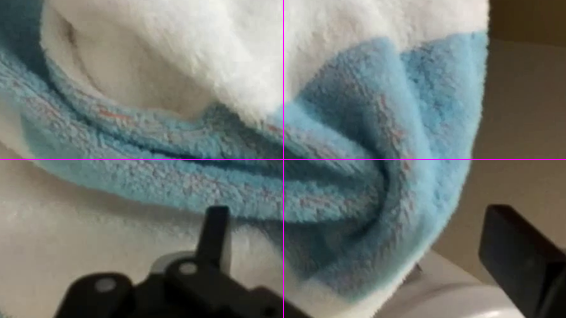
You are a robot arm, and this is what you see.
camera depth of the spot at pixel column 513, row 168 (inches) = 29.8
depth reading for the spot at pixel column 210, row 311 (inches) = 3.7
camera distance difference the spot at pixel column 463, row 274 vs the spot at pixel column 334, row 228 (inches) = 10.1
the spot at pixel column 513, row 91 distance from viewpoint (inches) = 36.2
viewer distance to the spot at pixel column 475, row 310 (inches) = 14.3
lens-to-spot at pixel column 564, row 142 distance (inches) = 29.8
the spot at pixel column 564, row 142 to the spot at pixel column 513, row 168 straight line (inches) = 3.5
